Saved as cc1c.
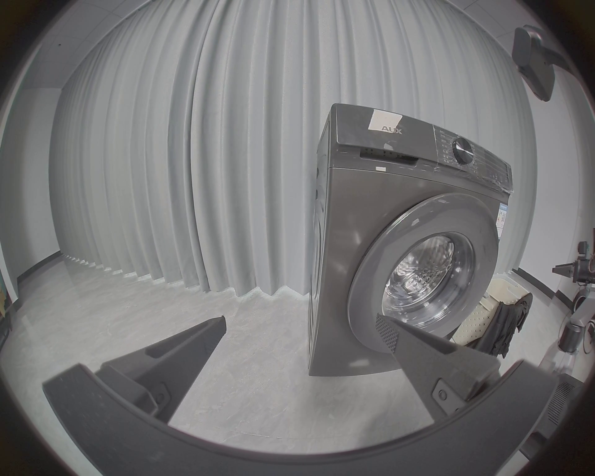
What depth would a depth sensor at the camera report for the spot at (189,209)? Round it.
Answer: 77 cm
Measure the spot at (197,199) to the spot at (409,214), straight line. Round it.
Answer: 90 cm
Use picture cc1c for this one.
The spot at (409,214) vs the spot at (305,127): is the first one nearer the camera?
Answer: yes
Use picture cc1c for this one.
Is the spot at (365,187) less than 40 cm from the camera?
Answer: yes
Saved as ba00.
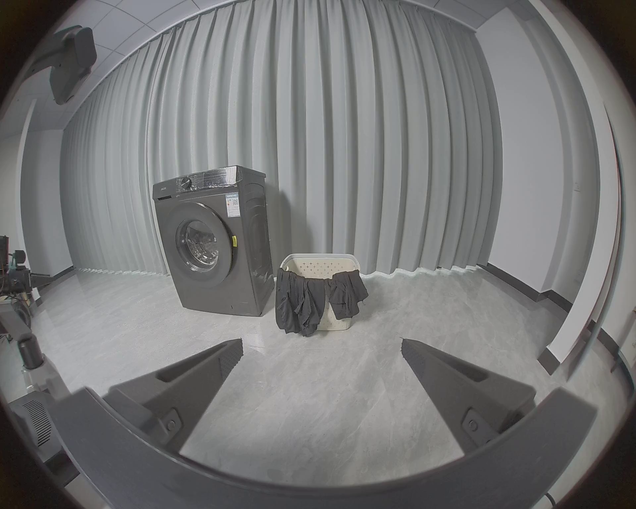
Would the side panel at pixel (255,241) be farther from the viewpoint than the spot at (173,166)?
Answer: no
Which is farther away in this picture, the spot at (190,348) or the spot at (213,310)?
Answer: the spot at (213,310)
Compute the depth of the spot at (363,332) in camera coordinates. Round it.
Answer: 84 cm
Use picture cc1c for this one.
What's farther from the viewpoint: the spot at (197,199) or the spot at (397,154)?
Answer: the spot at (197,199)
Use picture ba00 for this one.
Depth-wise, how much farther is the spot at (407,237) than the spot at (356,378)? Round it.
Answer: 78 cm
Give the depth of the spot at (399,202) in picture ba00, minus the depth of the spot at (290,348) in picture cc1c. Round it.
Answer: 59 cm
